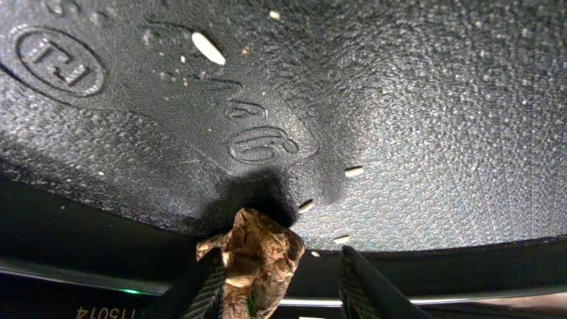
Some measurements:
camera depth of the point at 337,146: 3 inches.
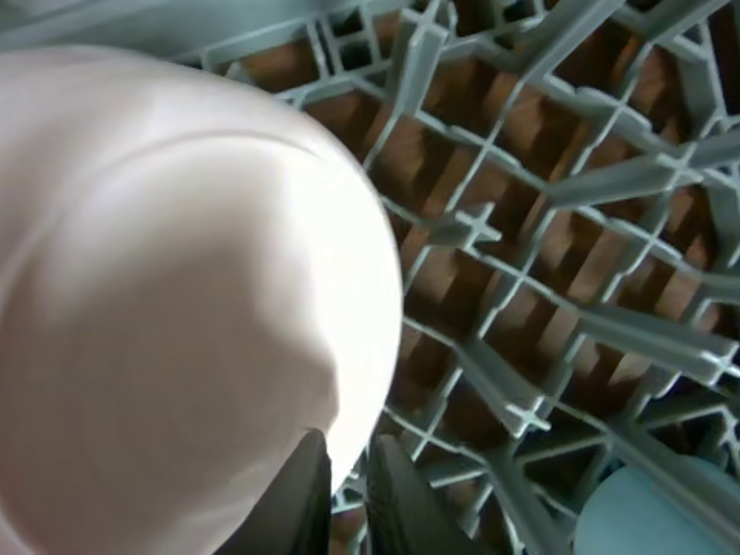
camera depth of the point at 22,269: 3 inches.
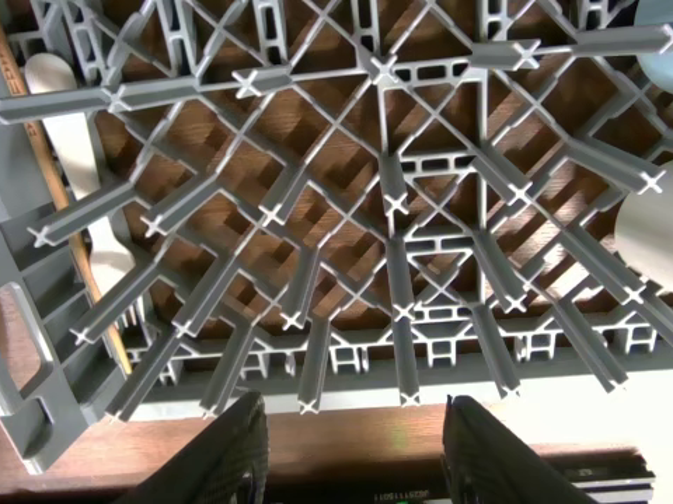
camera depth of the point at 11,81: 10 inches.
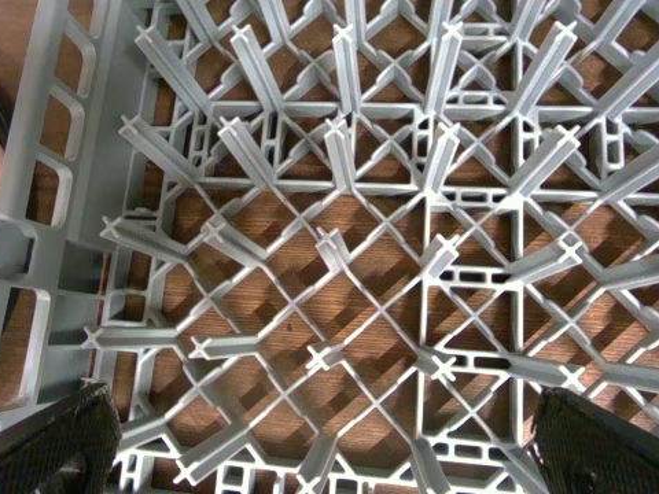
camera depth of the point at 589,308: 10 inches.
